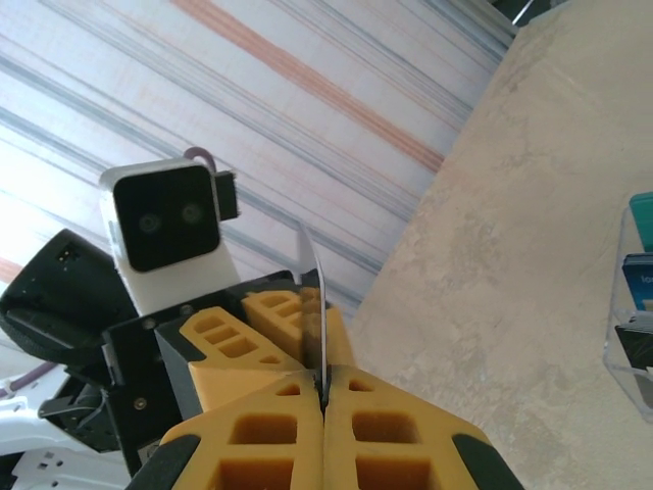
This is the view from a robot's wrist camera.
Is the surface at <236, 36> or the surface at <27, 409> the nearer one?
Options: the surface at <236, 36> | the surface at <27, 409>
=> the surface at <27, 409>
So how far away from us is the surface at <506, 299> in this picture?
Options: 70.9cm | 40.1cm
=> 40.1cm
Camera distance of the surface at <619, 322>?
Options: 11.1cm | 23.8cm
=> 23.8cm
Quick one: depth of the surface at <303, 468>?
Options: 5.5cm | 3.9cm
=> 5.5cm
